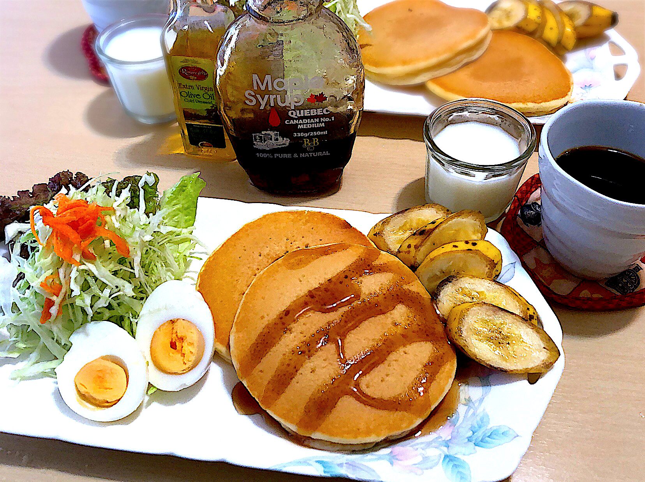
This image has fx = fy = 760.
Input: ok so the boiled egg half near (176, 335) and the glass of milk near (476, 155), which one is further away from the camera in this shot
Output: glass of milk
Input: How far is the boiled egg half near (176, 335) located from the golden pancake near (342, 345)? [centimeters]
Output: 8.3
Input: In terms of distance from the camera, does the surface at (205, 77) exceed the golden pancake near (342, 345)?
Output: yes
Input: What's the distance from my viewpoint to the surface at (187, 159)? [centimeters]
Output: 52.2
Input: distance camera the surface at (312, 96)
[centimeters]
Output: 43.9
Input: Report the depth value at the surface at (594, 76). [centimeters]
Output: 55.0
